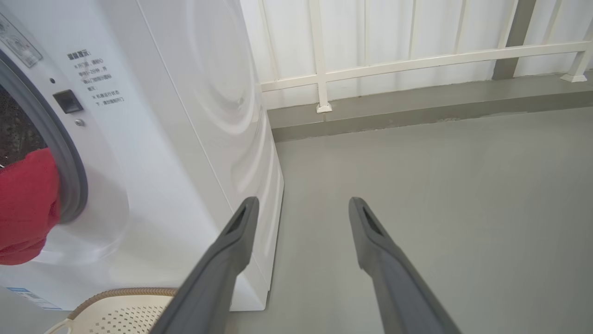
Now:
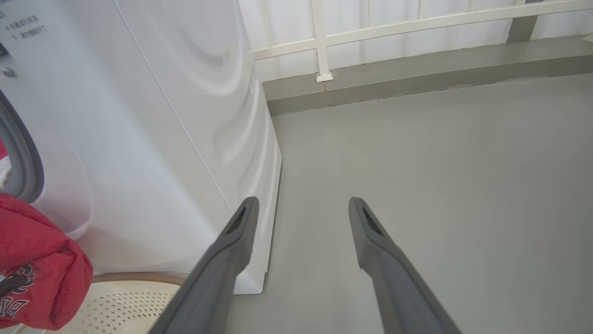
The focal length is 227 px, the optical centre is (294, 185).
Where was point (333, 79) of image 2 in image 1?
[332, 110]
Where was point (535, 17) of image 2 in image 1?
[516, 59]
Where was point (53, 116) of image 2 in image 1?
[108, 155]
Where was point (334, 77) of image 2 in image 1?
[333, 109]
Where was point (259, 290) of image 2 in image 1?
[262, 307]
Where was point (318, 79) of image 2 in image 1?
[318, 110]
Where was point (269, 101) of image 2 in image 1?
[273, 129]
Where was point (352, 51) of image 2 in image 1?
[350, 85]
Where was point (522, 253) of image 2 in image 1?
[503, 275]
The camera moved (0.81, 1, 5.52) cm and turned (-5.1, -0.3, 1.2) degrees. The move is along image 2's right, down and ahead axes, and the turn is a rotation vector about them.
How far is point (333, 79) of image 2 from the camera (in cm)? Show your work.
In image 1: (332, 110)
Lens distortion: small
With the camera's turn undone = (332, 110) rotated by (5.1, 0.3, -1.2) degrees = (333, 86)
Parallax in y = 86 - 79 = 7 px, too small to triangulate
Depth ≈ 106.1 cm
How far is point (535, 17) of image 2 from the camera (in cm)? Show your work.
In image 1: (516, 59)
Lens distortion: too large to triangulate
Depth ≈ 94.4 cm
